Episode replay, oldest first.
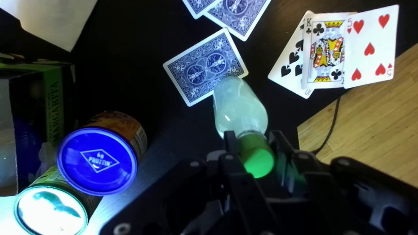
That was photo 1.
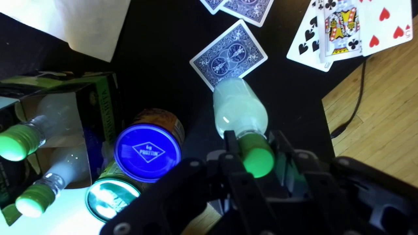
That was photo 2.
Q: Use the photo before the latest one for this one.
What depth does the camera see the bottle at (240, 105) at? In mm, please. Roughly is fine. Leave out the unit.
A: 201
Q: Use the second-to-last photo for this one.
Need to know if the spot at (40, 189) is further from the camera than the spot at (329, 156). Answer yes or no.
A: No.
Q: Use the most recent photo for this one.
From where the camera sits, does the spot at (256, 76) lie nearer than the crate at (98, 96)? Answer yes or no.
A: No.
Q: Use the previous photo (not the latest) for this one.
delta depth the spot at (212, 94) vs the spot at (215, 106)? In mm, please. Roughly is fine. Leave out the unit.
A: 78
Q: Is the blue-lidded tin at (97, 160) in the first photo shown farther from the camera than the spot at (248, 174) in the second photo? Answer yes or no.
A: Yes.
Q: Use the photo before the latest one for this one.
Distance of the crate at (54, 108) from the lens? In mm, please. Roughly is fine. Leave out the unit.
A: 250
